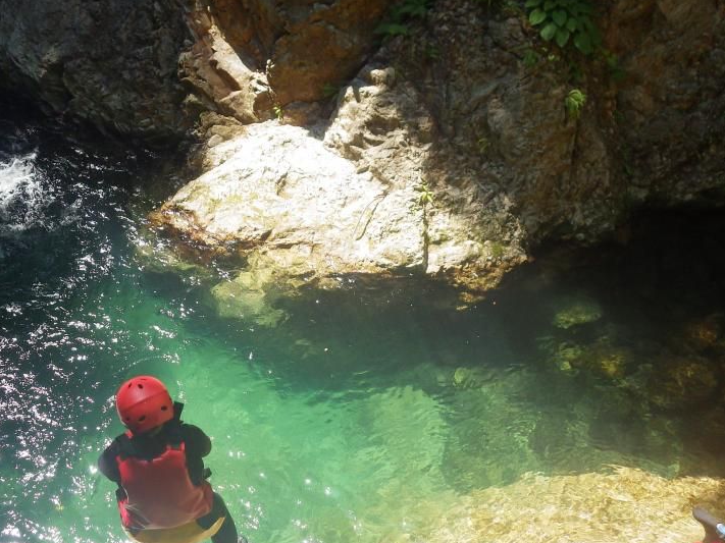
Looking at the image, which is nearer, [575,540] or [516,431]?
[575,540]

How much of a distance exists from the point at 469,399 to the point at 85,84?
6.55m

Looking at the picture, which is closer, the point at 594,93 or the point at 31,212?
the point at 594,93

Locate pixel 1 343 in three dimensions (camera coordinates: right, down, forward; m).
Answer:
(-3.65, 0.73, 5.40)

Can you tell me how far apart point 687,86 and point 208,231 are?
5.48 meters

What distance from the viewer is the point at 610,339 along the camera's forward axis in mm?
5293

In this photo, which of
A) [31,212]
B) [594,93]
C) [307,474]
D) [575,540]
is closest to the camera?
[575,540]

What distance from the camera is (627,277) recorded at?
5.69m

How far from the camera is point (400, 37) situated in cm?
583

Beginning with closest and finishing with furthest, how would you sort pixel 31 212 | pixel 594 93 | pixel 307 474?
pixel 307 474 → pixel 594 93 → pixel 31 212

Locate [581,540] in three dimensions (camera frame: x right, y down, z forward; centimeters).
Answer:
(165, 203, 389)

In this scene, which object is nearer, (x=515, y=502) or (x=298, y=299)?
(x=515, y=502)

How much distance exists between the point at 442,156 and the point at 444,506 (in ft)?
11.6

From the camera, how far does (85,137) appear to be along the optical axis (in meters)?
7.66

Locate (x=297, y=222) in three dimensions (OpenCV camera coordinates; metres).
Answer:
(-0.71, -0.53, 5.77)

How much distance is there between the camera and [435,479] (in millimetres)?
4631

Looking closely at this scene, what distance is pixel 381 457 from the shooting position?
4.79m

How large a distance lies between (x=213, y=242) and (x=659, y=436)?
189 inches

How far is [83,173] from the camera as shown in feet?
23.9

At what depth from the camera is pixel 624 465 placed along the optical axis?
4.48 meters

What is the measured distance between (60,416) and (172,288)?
1638mm

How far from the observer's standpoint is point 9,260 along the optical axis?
632cm

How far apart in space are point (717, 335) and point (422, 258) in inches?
119
